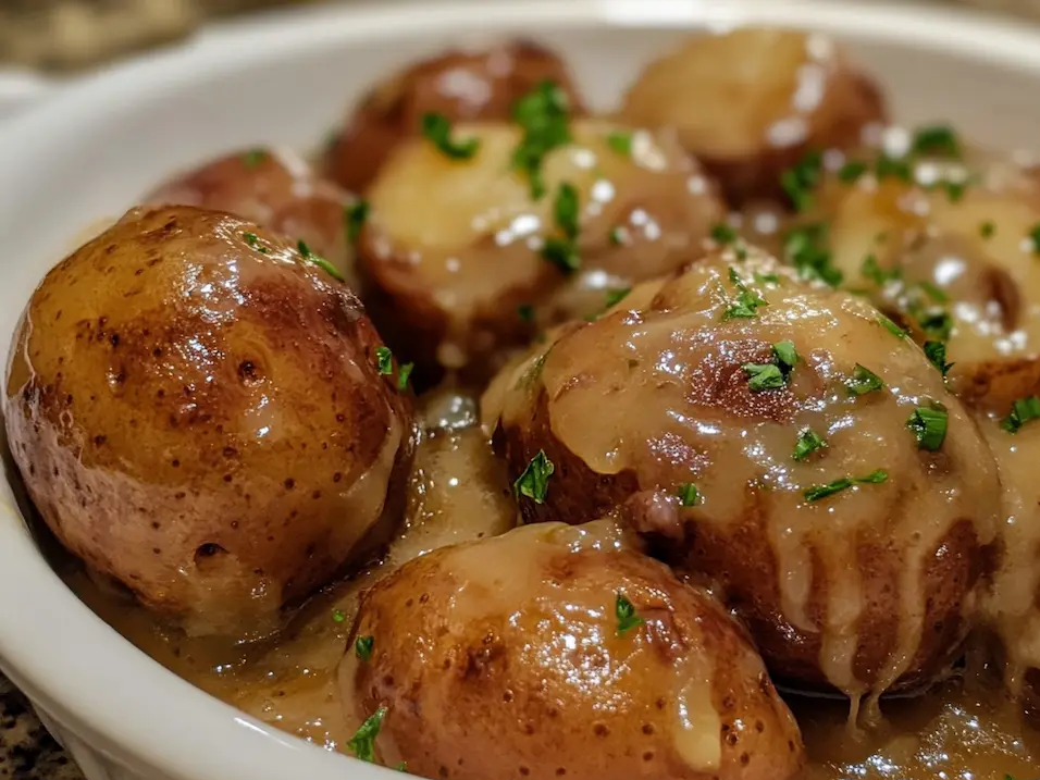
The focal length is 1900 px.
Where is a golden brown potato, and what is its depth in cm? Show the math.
Pixel: (768, 465)
Edges: (564, 335), (972, 590)
Size in the image = √((972 − 564)² + (590 − 335)²) = 481 px
Real size ≈ 5.6 cm
Depth = focal length × real size ÷ size in the image = 1900 × 5.6 ÷ 481 = 22.1 cm
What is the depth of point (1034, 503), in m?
0.228
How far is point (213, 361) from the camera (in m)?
0.217
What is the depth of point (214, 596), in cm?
22.4
